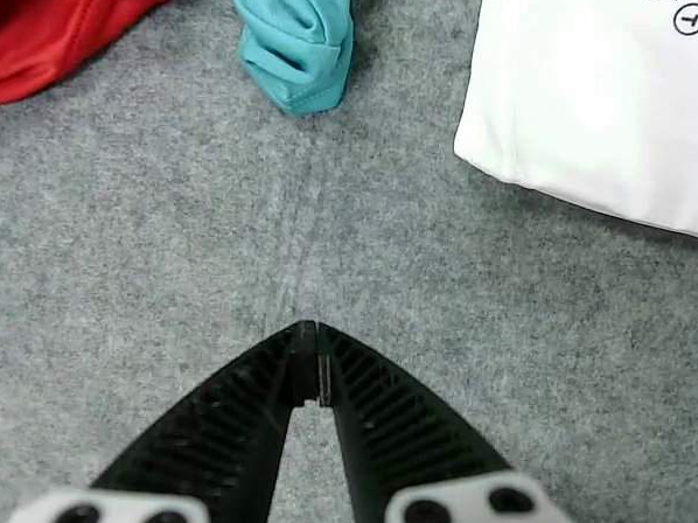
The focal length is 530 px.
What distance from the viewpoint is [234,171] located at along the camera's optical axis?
0.225 metres

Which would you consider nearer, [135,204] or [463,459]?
[463,459]

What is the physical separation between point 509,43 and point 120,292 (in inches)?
7.52

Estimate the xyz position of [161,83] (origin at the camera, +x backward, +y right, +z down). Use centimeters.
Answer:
(-22.4, -8.0, -7.6)

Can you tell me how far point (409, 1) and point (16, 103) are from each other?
0.175 metres

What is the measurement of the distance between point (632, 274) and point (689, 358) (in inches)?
1.62

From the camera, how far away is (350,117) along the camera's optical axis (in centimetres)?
22.0

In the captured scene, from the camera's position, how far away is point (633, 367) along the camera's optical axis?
0.724 ft

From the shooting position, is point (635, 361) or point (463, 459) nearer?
point (463, 459)

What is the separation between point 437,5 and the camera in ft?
0.703

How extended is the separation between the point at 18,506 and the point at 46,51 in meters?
0.204

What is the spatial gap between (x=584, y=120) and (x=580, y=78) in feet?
0.054

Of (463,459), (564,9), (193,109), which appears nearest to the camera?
(463,459)

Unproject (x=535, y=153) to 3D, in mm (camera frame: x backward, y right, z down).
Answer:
(-201, 70, -41)

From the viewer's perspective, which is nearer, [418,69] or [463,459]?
[463,459]

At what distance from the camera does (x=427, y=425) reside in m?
0.096

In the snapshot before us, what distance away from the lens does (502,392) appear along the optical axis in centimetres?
22.5

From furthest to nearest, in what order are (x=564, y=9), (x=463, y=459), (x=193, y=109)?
1. (x=193, y=109)
2. (x=564, y=9)
3. (x=463, y=459)

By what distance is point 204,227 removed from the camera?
8.97 inches

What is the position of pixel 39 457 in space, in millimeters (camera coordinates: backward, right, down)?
(-242, -142, 89)

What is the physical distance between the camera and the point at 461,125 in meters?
0.209

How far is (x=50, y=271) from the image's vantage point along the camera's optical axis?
0.234m

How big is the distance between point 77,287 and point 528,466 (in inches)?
8.22
